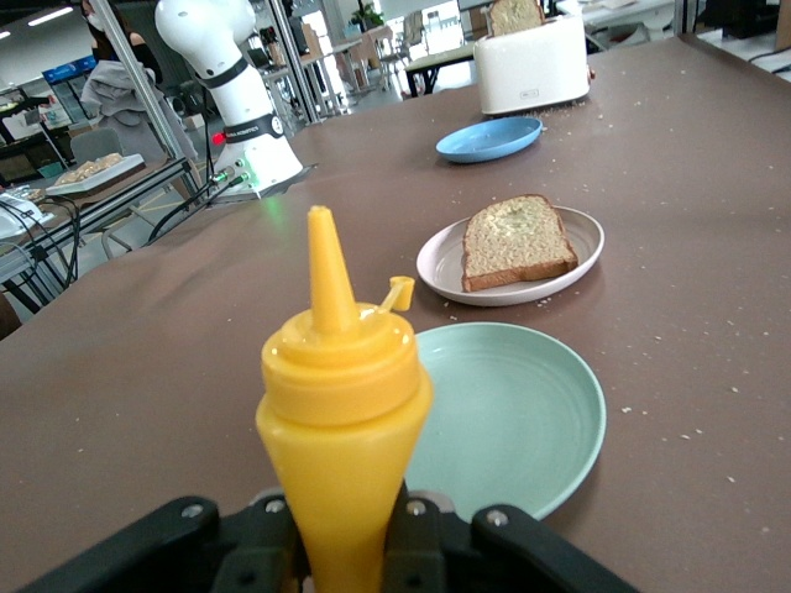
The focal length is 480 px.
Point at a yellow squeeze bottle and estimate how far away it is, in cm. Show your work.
Position in the image: (344, 407)
Opposite edges: (265, 384), (420, 427)
Size in the image = √((420 − 265)² + (427 − 384)²) = 161 px
Real size ≈ 3.7 cm
Distance from the camera = focal length × real size / size in the image = 480 × 3.7 / 161 = 11.0 cm
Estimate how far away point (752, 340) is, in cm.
35.1
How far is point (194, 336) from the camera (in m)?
0.58
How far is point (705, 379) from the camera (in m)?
0.33
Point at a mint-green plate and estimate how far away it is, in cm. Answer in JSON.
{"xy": [512, 435], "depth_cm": 33.1}
